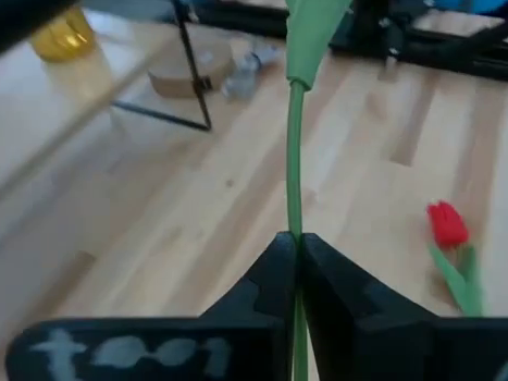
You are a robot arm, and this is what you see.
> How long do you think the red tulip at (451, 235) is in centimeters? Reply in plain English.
The object referred to as the red tulip at (451, 235) is roughly 4.6 centimetres long.
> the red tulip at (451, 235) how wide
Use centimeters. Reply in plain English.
The red tulip at (451, 235) is roughly 2.9 centimetres across.
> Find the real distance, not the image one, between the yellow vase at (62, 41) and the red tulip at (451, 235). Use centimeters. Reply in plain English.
Taking depth into account, the yellow vase at (62, 41) and the red tulip at (451, 235) are 42.4 centimetres apart.
